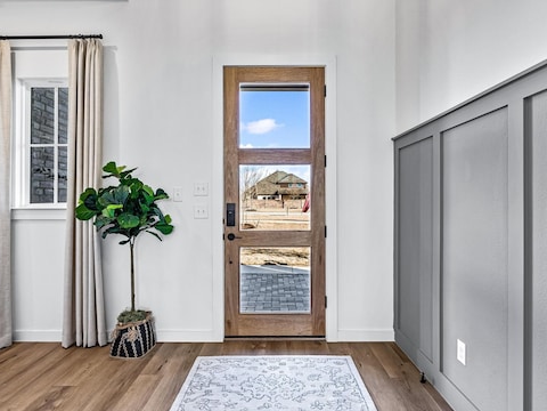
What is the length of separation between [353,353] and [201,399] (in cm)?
123

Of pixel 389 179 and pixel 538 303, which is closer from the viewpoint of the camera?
pixel 538 303

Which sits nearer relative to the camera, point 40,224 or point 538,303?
point 538,303

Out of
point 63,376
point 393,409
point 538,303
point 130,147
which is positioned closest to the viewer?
point 538,303

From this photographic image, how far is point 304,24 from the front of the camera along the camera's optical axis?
10.7 feet

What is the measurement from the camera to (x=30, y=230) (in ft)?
10.8

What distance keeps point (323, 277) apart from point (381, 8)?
2.24 metres

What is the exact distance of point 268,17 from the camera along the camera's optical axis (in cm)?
325

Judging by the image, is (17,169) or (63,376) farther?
(17,169)

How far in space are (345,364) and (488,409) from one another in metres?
1.08

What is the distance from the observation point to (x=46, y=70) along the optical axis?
128 inches

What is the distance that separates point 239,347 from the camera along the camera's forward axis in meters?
3.14

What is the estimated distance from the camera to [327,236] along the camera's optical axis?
328 centimetres

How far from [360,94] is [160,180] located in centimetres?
178

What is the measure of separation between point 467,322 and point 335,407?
84 centimetres

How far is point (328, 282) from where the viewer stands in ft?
10.8

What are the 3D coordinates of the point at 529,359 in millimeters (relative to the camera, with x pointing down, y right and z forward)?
(584, 977, 1550)

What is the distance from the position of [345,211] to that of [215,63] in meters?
1.60

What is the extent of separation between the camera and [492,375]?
181 cm

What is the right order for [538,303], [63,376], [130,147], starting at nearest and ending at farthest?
[538,303] → [63,376] → [130,147]

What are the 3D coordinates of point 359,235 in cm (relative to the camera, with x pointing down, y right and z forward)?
(24, 70, 330)

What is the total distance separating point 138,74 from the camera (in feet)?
10.7

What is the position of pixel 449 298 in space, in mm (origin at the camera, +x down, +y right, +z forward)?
(519, 986, 2268)
